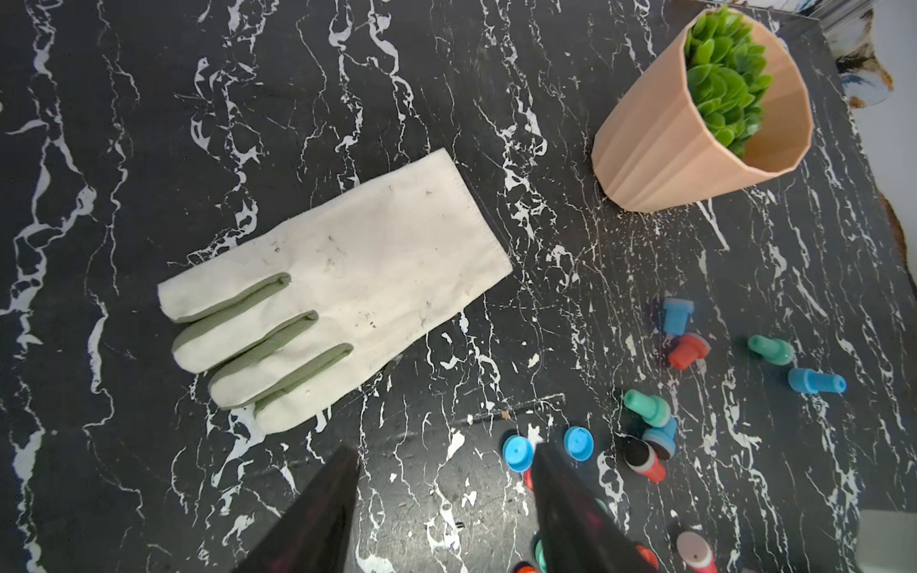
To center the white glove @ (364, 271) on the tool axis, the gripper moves 6.9 cm to the left and 2.6 cm down.
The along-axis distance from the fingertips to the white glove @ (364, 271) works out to 17.7 cm.
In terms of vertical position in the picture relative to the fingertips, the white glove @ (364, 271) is further up.
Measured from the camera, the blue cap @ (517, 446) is 27.9 cm away.
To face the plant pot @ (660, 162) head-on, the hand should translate 18.0 cm to the right and 4.9 cm up.
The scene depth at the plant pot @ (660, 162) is 27.0 cm.
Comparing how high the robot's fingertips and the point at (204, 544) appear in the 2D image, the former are higher.
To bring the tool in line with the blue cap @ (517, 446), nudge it right.
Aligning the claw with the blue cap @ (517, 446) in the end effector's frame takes 6.0 cm to the right and 16.0 cm down.
